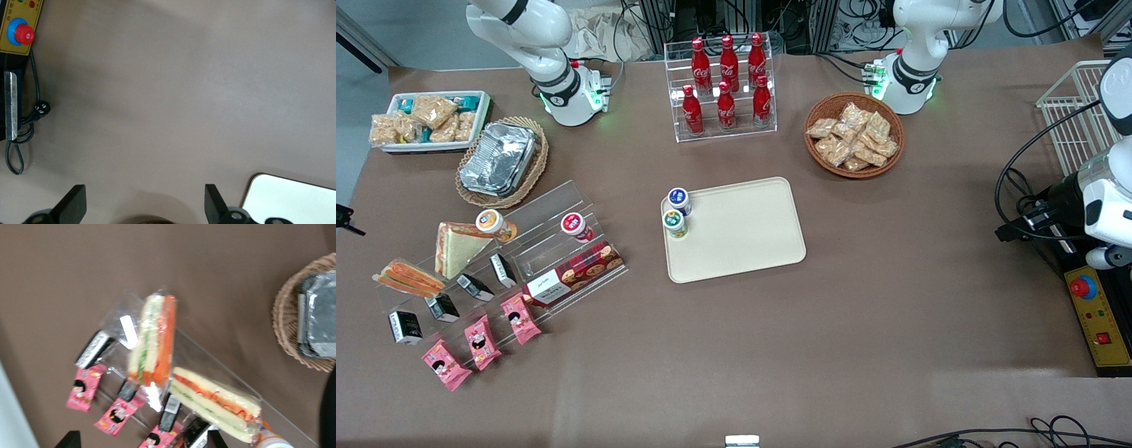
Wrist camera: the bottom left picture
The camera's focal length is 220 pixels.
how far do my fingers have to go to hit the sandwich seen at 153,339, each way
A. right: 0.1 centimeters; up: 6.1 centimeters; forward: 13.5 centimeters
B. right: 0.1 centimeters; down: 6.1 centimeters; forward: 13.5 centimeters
A
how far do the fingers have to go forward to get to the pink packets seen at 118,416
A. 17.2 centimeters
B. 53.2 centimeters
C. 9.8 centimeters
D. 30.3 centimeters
D
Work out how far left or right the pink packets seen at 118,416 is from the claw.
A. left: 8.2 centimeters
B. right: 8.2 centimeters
A
